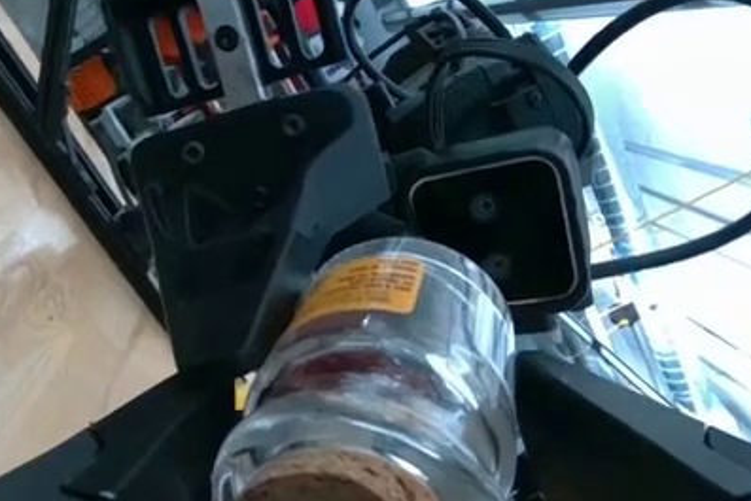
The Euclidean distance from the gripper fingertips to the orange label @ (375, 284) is 2.4 cm.
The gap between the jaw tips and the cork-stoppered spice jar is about 4.7 cm.
